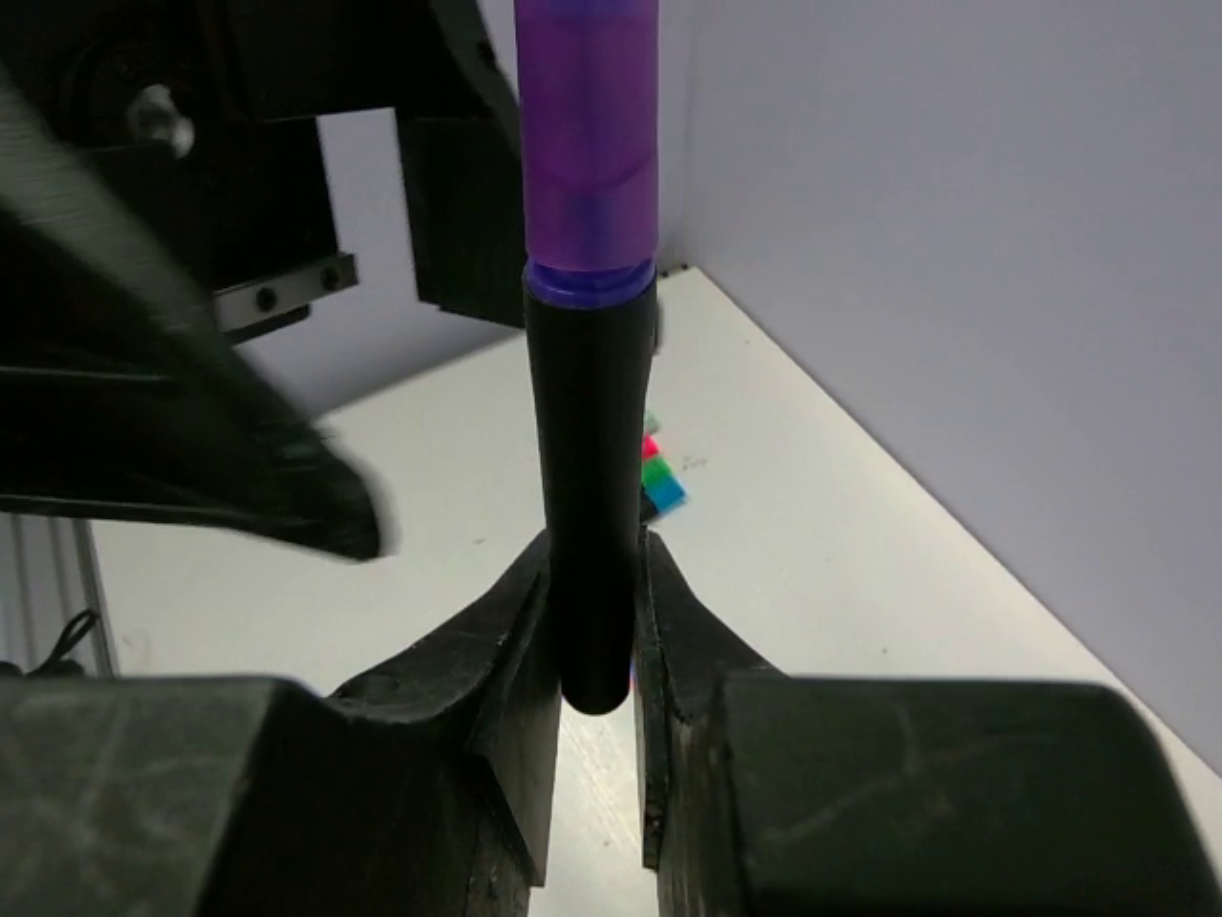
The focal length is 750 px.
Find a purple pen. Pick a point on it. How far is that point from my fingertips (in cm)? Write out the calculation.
Where the fingertips would meet: at (598, 548), depth ~ 14.9 cm
Purple pen: at (587, 52), depth ~ 7.2 cm
Forward = object depth - fingertip depth = 7.2 - 14.9 = -7.7 cm
Right of the fingertips ~ 0.2 cm
Down from the fingertips ~ -5.7 cm
Straight-line distance = sqrt(forward**2 + right**2 + down**2) = sqrt((-7.7)**2 + 0.2**2 + (-5.7)**2) = 9.6 cm
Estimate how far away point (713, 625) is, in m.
0.095
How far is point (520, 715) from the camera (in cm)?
8.3
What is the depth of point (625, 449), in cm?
10.1
